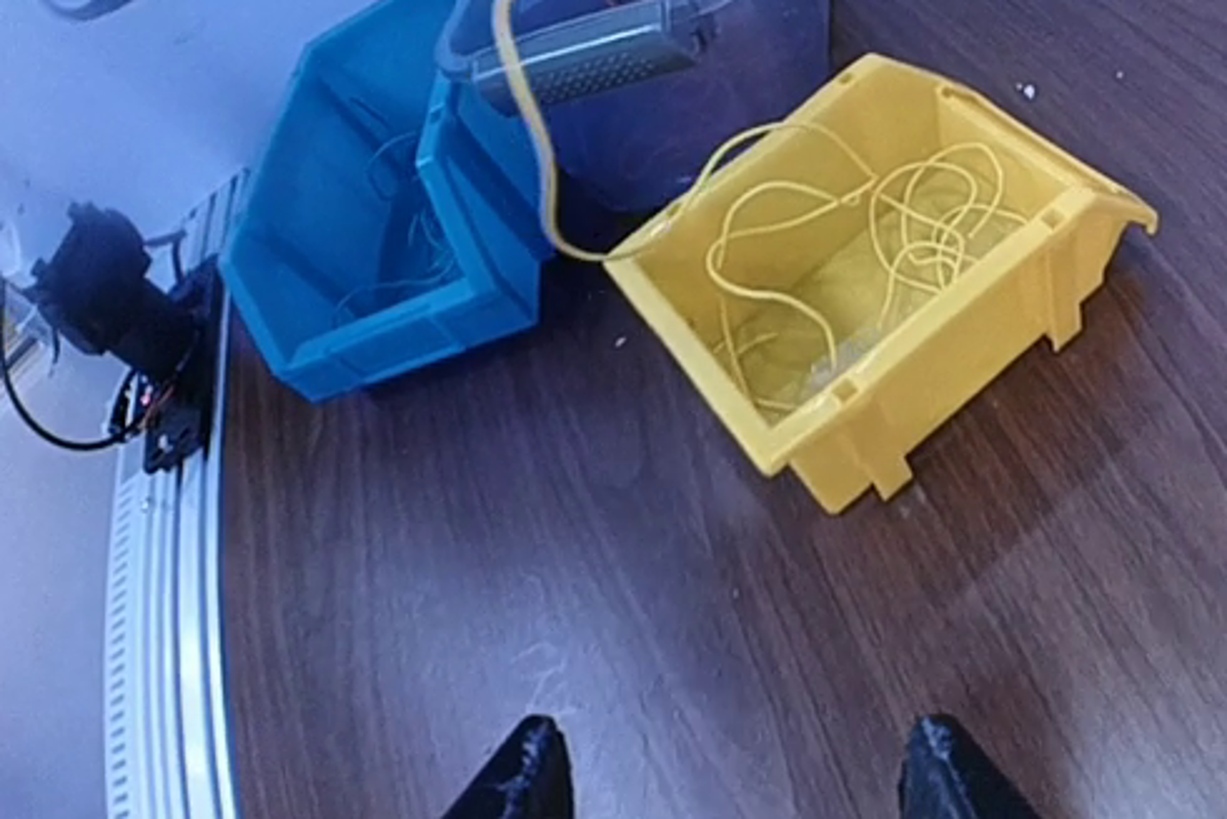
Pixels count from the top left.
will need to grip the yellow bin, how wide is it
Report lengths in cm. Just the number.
12.7
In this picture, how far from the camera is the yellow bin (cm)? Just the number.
28.3
